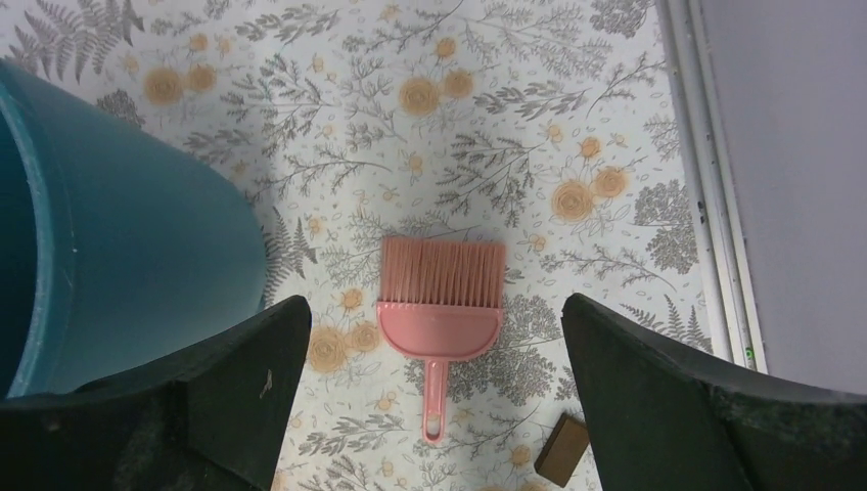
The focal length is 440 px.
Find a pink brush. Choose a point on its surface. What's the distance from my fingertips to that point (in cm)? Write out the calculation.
Where the fingertips would meet: at (435, 305), depth ≈ 14.9 cm
Pink brush: at (444, 276), depth ≈ 42.3 cm
Forward = object depth - fingertip depth = 42.3 - 14.9 = 27.4 cm
Right of the fingertips ≈ 0.7 cm
Down from the fingertips ≈ 0.7 cm
Distance = sqrt(forward^2 + right^2 + down^2) = sqrt(27.4^2 + 0.7^2 + 0.7^2) = 27.4 cm
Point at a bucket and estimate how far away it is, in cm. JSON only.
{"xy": [134, 248], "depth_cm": 21.2}
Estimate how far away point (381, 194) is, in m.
0.435
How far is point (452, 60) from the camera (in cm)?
43.7
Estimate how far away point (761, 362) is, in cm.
44.8
